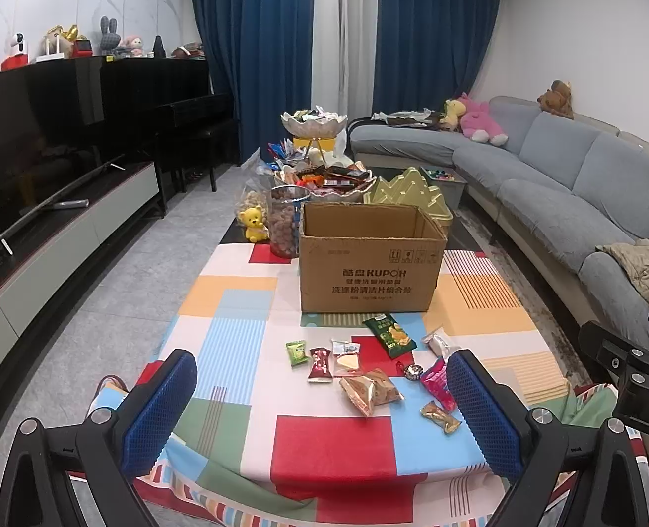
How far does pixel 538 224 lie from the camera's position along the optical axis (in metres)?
1.045

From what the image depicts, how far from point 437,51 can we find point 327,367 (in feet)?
9.959

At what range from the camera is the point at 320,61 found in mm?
2303

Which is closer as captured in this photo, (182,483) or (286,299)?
(182,483)

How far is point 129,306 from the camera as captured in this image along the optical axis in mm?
1111

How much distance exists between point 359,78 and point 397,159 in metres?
1.072

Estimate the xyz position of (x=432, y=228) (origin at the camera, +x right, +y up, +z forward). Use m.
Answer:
(0.191, 0.062, 0.513)

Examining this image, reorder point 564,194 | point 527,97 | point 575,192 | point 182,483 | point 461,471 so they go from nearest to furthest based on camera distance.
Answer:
point 182,483 → point 461,471 → point 564,194 → point 575,192 → point 527,97

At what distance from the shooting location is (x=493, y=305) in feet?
1.821

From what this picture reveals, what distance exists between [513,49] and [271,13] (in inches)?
91.14

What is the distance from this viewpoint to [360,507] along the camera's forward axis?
31.0 cm

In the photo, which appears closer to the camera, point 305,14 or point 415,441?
point 415,441

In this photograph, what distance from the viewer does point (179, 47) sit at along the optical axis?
1986mm

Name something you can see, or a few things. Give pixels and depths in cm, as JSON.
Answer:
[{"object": "table", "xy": [335, 449], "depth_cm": 32.7}]

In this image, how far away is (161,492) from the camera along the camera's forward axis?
0.243 meters

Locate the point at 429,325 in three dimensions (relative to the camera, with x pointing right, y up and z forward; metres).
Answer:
(0.188, -0.111, 0.513)

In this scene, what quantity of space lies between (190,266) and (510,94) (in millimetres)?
3125

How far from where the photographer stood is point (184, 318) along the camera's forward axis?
0.515 m
